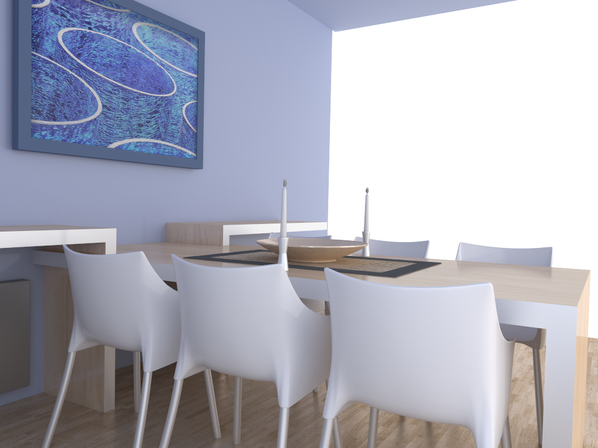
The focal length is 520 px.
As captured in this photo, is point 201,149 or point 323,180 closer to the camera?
point 201,149

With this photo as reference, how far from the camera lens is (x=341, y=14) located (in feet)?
15.3

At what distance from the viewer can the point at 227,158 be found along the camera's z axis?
12.4ft

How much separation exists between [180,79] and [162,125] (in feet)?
1.12

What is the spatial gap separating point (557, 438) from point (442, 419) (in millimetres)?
321

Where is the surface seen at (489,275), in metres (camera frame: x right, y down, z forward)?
(0.70, 0.19, 1.91)

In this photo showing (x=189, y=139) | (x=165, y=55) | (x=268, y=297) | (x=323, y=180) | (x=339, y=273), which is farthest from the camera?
(x=323, y=180)

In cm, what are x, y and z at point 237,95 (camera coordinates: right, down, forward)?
(-45, -96, 385)

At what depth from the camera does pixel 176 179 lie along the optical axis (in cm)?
334

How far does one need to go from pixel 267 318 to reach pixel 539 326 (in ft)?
2.44

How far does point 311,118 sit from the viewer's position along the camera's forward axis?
479cm

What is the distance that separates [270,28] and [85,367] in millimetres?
2958

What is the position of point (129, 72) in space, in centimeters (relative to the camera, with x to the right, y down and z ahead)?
(-95, -85, 290)

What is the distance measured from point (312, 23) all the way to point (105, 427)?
3.83 m

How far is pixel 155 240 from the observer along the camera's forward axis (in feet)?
10.5

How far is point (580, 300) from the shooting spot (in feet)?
4.81

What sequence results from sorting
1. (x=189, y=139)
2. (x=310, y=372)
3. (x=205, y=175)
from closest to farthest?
(x=310, y=372)
(x=189, y=139)
(x=205, y=175)

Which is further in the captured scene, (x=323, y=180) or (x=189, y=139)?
(x=323, y=180)

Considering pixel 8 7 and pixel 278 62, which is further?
pixel 278 62

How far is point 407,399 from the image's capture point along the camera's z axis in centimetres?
131

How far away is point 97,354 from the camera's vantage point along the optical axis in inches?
93.4

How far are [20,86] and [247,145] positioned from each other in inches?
72.1

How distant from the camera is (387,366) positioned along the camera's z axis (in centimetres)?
131
